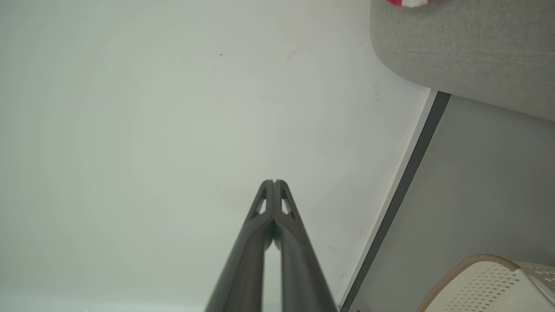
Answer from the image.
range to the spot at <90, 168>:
23.0 inches
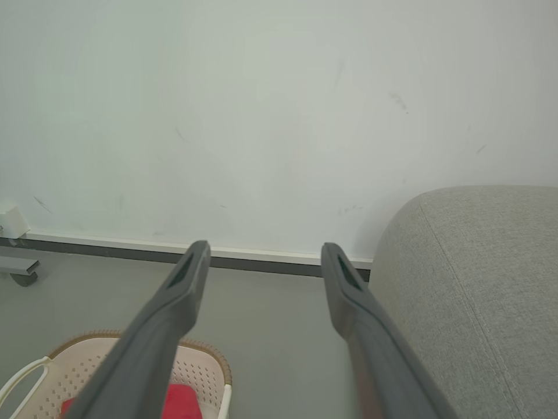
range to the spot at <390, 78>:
19.5 inches
